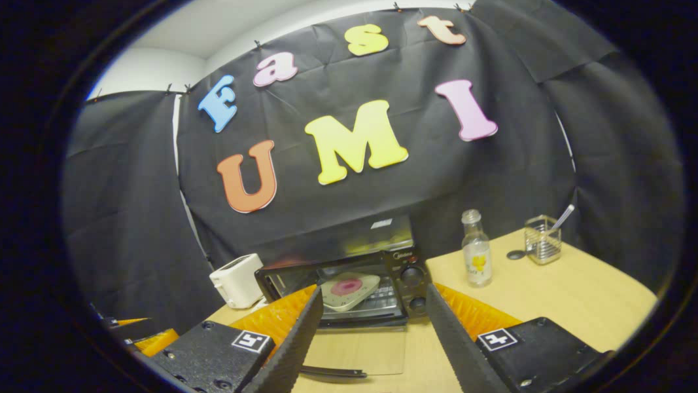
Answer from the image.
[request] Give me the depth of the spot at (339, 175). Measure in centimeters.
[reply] It's about 77.0 centimeters away.
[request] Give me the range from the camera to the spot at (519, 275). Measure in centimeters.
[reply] I'd estimate 33.7 centimeters.
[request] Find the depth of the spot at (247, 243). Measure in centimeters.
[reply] 81.2 centimeters or so.
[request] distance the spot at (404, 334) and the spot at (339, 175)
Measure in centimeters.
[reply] About 61.7 centimeters.
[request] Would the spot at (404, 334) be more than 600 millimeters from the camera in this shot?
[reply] no
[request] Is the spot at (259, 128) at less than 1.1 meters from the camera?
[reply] yes
